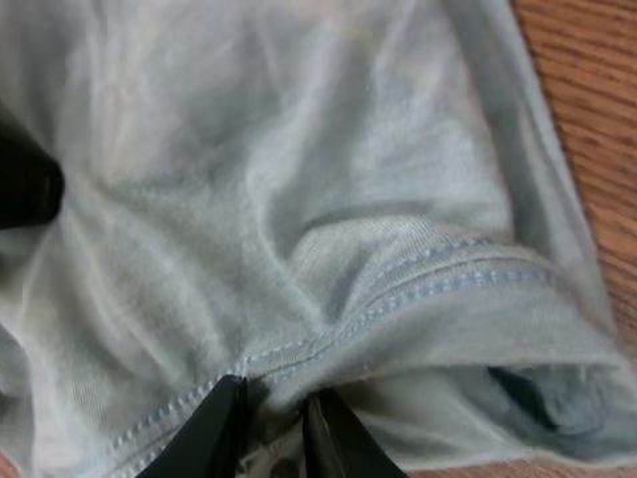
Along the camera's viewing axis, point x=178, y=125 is 128 mm out.
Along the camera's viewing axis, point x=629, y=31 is 97 mm out.
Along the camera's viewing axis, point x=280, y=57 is 117 mm out.
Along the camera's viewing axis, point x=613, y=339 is 106 mm out.
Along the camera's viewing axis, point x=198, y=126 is 127 mm out.
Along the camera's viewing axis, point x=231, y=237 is 130 mm out.
